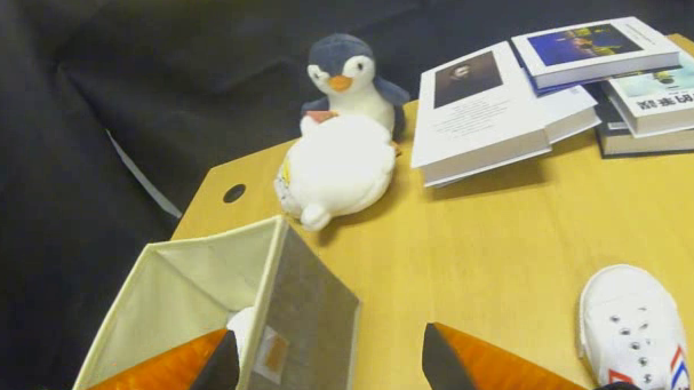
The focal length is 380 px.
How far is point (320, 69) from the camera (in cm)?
53.7
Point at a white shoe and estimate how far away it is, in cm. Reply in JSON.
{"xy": [630, 326], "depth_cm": 19.1}
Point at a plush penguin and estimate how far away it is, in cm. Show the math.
Location: (366, 95)
Opposite edges: (312, 82), (408, 94)
Size in the image = sqrt((408 - 312)^2 + (94 - 82)^2) = 97 px
Real size: about 15.0 cm
Distance = focal length * real size / size in the image = 380 * 15.0 / 97 = 58.8 cm
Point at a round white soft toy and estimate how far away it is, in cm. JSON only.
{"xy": [335, 172], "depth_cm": 48.5}
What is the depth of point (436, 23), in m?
0.661
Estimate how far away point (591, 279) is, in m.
0.263
